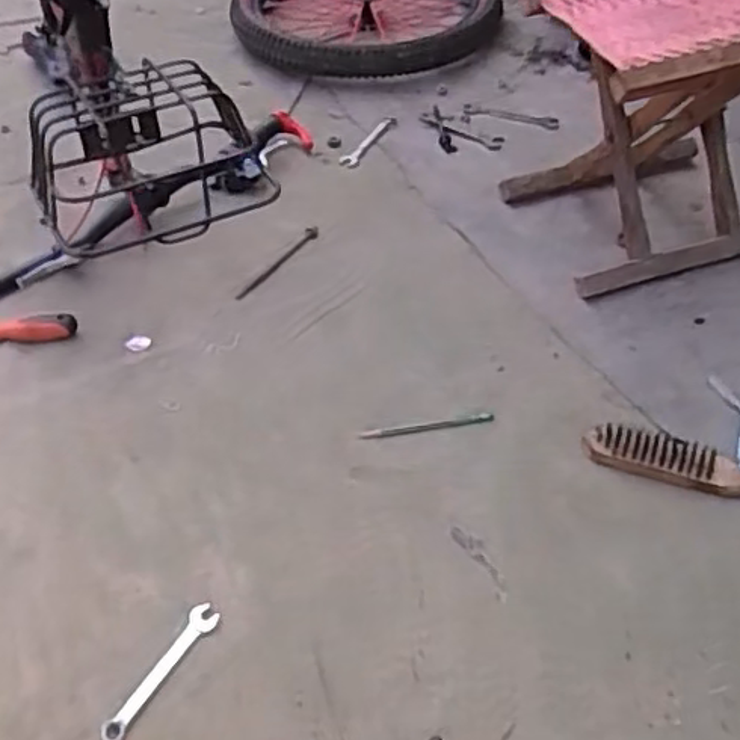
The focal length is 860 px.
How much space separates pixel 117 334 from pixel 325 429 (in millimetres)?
313

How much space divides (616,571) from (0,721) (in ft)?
1.882

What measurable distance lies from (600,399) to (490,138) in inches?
21.40

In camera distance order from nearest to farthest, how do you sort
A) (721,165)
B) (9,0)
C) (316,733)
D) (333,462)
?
(316,733) → (333,462) → (721,165) → (9,0)

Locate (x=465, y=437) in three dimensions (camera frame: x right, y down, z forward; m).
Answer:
(0.105, 0.074, 0.942)

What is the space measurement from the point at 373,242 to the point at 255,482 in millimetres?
408

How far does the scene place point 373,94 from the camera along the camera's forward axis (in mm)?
1440

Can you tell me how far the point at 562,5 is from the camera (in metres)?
0.979

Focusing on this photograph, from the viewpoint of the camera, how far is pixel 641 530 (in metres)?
0.854

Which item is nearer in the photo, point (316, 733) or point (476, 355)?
point (316, 733)

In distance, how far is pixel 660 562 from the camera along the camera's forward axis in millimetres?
830

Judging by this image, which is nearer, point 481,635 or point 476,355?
point 481,635

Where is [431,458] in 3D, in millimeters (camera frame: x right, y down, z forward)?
(66, 95, 927)

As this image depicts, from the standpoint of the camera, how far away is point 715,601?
0.798m

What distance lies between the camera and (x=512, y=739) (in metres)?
0.719

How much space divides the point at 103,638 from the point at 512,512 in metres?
0.412

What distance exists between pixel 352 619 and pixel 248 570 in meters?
0.116

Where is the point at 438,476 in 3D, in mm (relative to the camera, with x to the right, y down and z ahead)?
(73, 113, 908)

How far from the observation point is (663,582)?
2.677 feet

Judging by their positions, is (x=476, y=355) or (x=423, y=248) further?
(x=423, y=248)

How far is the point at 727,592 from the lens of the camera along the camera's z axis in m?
0.804

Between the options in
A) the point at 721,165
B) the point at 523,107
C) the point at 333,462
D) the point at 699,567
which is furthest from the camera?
the point at 523,107

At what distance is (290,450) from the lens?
3.066 feet
